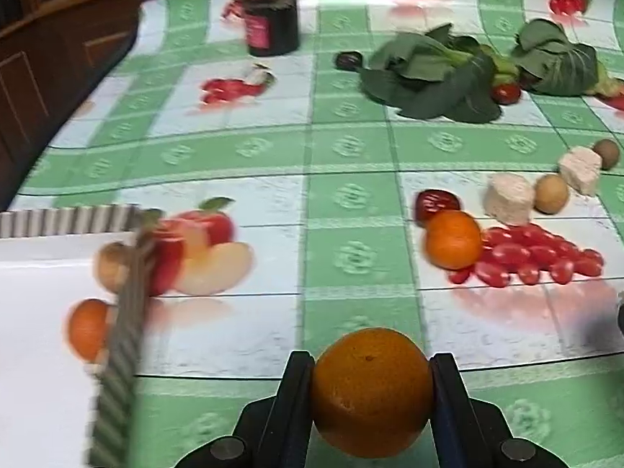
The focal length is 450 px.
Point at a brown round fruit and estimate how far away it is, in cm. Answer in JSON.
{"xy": [372, 394], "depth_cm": 10.2}
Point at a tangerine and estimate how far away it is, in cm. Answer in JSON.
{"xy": [452, 241], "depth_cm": 21.7}
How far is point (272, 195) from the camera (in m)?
0.268
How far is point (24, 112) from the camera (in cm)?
101.0
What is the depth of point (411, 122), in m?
0.322
